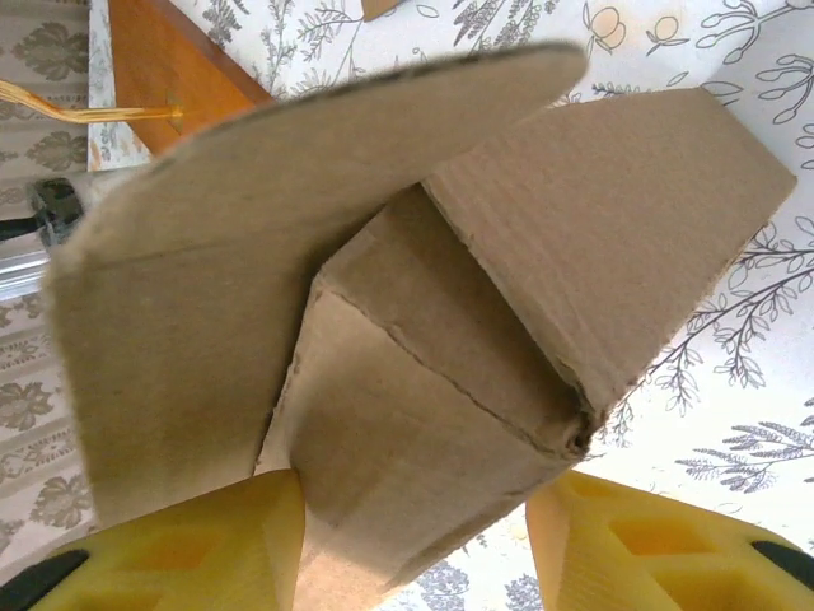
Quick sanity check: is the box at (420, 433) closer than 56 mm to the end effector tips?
yes
